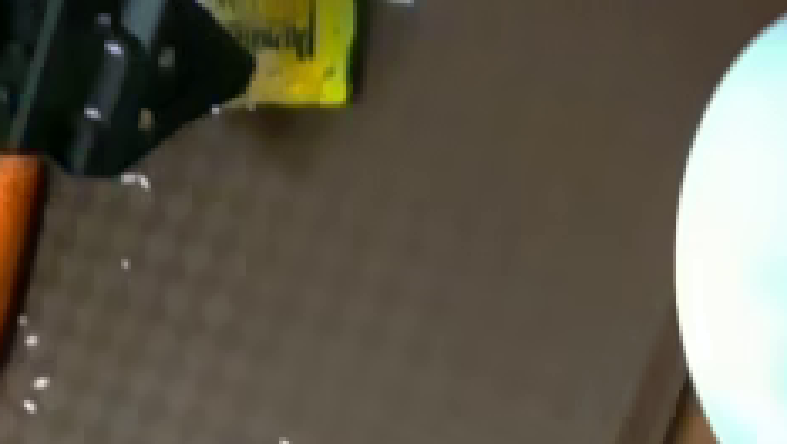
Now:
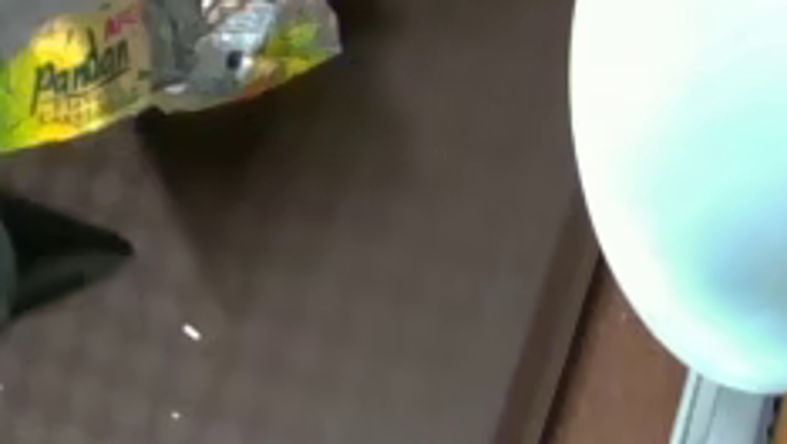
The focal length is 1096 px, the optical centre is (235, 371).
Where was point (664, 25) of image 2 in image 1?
[761, 206]
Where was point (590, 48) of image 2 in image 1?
[694, 221]
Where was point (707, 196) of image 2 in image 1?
out of view
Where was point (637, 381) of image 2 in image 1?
out of view
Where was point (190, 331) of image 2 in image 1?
out of view
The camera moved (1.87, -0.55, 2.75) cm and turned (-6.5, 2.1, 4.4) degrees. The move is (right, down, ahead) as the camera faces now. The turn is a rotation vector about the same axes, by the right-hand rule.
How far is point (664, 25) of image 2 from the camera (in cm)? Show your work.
In image 1: (761, 206)
Lens distortion: small
Without the rotation = (761, 206) rotated by (6.5, -2.1, -4.4) degrees = (706, 41)
Disparity in x = 706 - 664 = 42 px
Pixels from centre = 706 - 235 = 471 px
Depth = (focal length · move right - pixels from centre · move ahead) / disparity = (1096 · 1.87 - 471 · 2.75) / 42 = (2049.52 - 1295.25) / 42 = 754.27 / 42 = 18.0 cm
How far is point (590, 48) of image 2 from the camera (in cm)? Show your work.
In image 1: (694, 221)
Lens distortion: small
Without the rotation = (694, 221) rotated by (6.5, -2.1, -4.4) degrees = (640, 61)
Disparity in x = 640 - 590 = 50 px
Pixels from centre = 640 - 235 = 405 px
Depth = (focal length · move right - pixels from centre · move ahead) / disparity = (1096 · 1.87 - 405 · 2.75) / 50 = (2049.52 - 1113.75) / 50 = 935.77 / 50 = 18.7 cm
